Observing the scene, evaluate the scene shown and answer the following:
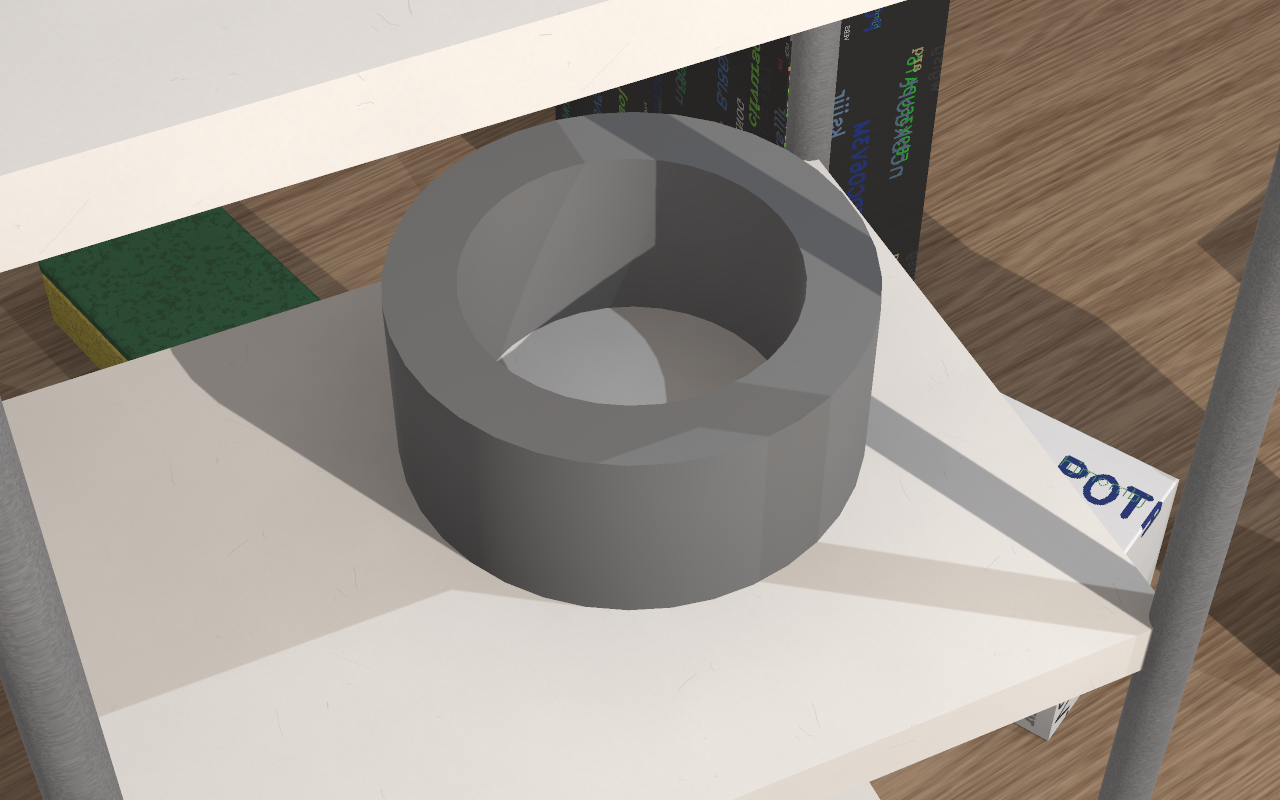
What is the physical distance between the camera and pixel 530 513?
47.6cm

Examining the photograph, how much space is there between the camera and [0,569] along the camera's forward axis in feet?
1.029

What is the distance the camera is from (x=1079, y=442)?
2.421 ft

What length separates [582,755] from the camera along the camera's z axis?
468 millimetres

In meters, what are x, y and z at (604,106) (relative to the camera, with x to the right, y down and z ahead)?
(-0.014, -0.114, 0.886)

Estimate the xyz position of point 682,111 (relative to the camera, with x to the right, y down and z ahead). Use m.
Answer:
(0.015, -0.103, 0.817)

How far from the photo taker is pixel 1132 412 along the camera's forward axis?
0.835 m

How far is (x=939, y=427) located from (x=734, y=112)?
0.888ft

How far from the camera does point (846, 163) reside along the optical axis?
77.2cm

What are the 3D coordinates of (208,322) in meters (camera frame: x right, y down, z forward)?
(-0.155, -0.028, 0.818)

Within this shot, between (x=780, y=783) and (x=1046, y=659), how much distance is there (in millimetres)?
65

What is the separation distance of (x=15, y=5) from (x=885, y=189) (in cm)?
52.2

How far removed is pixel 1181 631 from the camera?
0.485 metres

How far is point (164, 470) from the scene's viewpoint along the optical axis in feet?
1.704

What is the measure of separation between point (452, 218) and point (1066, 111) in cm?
50.0

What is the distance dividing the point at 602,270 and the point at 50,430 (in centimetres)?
13.4

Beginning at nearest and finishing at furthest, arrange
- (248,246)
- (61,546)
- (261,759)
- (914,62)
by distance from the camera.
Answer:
(261,759) < (61,546) < (914,62) < (248,246)

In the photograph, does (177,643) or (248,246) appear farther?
(248,246)

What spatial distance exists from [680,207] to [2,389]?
0.400m

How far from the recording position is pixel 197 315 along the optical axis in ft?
2.693

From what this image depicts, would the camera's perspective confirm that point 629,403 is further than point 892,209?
No

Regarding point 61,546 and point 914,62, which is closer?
point 61,546

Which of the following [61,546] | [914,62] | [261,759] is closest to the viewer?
[261,759]
